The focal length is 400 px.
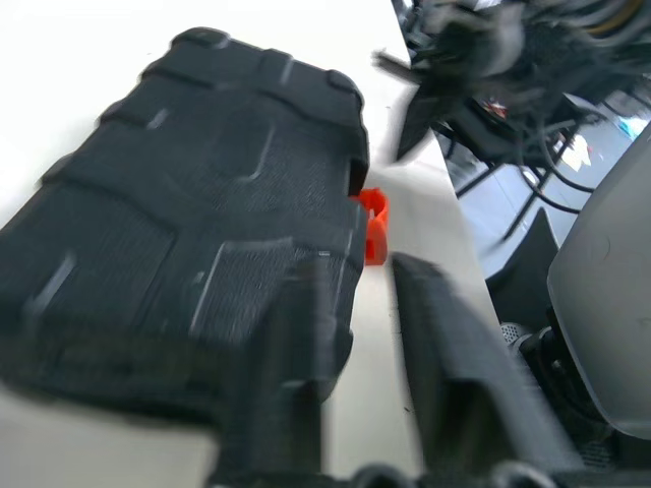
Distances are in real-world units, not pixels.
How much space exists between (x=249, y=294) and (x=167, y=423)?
6.9 centimetres

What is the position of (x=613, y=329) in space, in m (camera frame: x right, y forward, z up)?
(0.178, 0.244, -0.052)

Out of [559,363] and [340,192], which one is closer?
[340,192]

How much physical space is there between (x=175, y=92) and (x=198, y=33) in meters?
0.069

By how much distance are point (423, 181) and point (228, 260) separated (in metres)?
0.241

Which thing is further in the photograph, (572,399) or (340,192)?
(572,399)

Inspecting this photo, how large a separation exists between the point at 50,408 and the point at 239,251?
3.63 inches

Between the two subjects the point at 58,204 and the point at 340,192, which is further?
the point at 340,192

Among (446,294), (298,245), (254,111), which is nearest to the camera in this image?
(446,294)

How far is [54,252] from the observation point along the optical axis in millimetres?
126

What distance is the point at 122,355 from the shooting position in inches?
4.83

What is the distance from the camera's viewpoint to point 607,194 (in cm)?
26.3

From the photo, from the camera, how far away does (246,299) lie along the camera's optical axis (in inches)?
5.29

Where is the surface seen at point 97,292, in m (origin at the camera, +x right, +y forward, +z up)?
(-0.070, 0.122, -0.014)

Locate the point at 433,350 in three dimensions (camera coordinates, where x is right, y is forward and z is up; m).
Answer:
(0.018, 0.065, -0.017)

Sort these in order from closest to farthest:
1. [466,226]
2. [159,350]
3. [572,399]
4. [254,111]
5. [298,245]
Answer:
[159,350]
[298,245]
[254,111]
[572,399]
[466,226]

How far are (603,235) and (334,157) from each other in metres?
0.189

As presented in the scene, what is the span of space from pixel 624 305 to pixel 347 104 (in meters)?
0.207

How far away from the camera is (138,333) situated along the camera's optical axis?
12.0 cm

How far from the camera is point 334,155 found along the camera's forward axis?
20.5 cm

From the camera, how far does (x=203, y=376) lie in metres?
0.128

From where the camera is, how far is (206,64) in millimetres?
225

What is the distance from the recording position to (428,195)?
33.3cm
